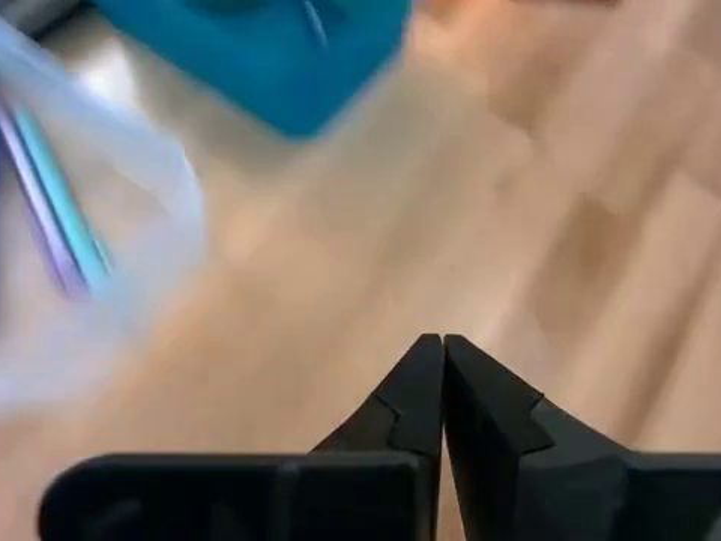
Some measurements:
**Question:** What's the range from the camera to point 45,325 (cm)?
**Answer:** About 24.0 centimetres.

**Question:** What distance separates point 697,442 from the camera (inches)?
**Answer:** 8.7 inches from the camera.

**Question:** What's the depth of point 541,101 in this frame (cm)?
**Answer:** I'd estimate 30.2 centimetres.

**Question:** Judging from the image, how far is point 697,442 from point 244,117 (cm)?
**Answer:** 30.0 centimetres

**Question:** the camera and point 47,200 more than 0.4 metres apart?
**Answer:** no

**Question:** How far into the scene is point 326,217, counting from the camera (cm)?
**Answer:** About 26.7 centimetres.

